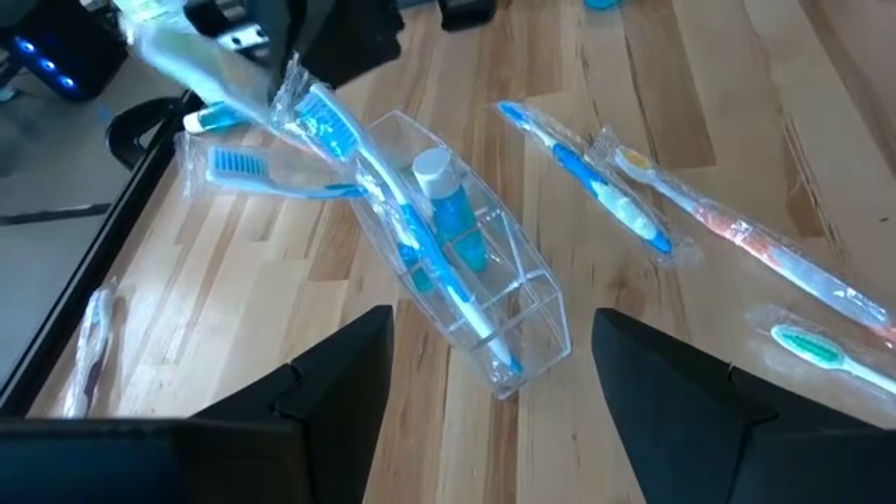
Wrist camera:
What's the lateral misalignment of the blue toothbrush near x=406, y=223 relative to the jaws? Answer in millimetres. 32 mm to the left.
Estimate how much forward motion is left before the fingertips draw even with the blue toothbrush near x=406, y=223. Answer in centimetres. About 12.0 cm.
